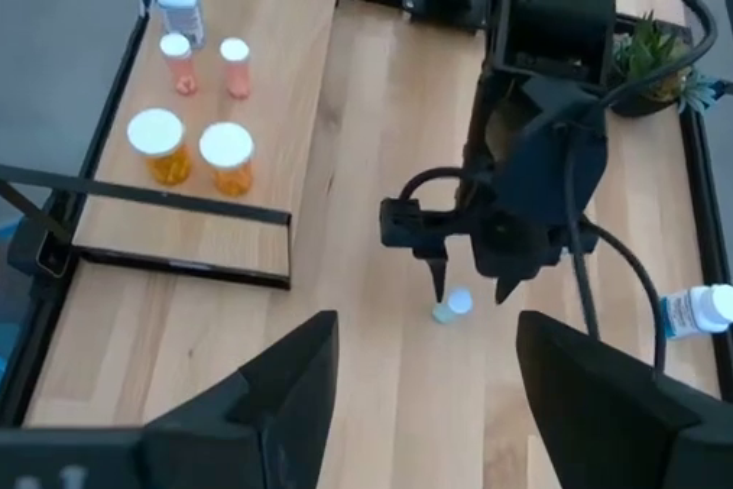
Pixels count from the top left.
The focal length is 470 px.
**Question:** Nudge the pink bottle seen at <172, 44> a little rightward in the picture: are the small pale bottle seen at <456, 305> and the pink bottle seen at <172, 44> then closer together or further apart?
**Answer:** closer together

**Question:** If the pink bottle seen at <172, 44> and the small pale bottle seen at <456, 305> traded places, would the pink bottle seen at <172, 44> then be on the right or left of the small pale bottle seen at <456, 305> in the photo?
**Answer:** right

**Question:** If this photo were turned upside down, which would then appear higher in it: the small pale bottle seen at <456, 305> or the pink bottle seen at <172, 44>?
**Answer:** the small pale bottle

